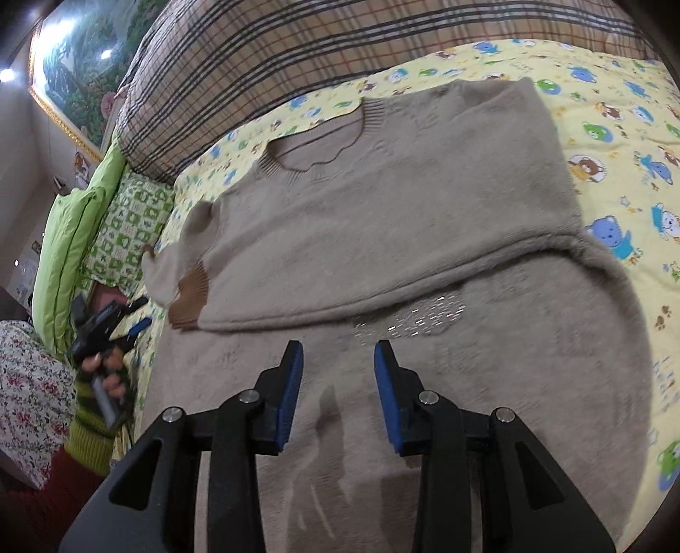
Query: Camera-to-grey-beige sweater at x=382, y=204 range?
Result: Roughly 19.7 cm.
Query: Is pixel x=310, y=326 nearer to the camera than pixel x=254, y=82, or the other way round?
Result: Pixel x=310, y=326 is the nearer one.
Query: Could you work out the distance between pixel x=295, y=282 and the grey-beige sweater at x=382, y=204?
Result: Close to 9.1 cm.
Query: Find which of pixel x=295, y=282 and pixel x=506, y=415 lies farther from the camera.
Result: Pixel x=295, y=282 is more distant.
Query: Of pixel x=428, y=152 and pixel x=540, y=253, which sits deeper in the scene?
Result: Probably pixel x=428, y=152.
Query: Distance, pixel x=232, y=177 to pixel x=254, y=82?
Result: roughly 18.3 cm
